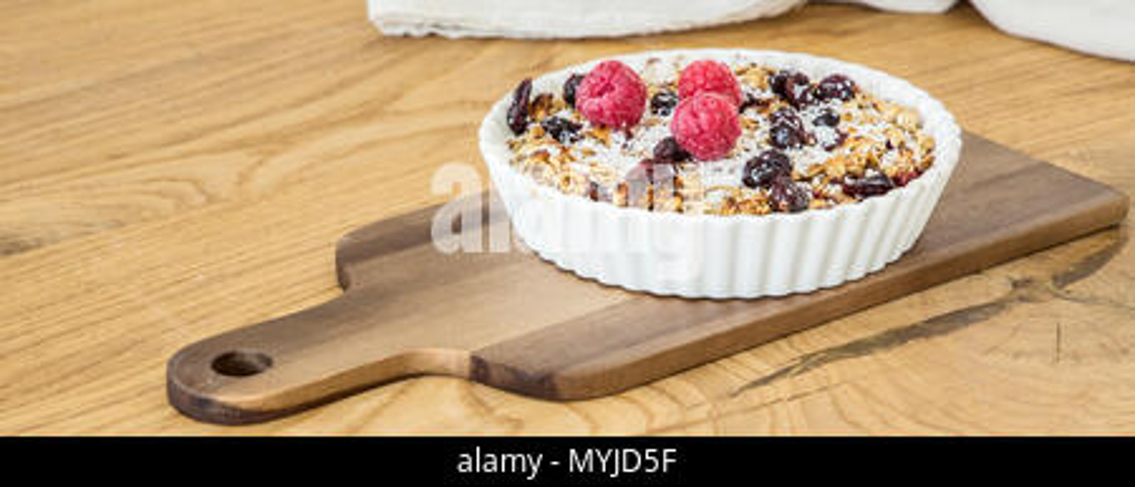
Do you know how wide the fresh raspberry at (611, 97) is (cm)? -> About 2.0 cm.
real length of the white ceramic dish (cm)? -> It's 11.6 cm long.
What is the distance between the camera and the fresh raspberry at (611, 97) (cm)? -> Estimated at 58.5 cm.
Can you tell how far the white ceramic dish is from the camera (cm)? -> 54.3 cm or so.
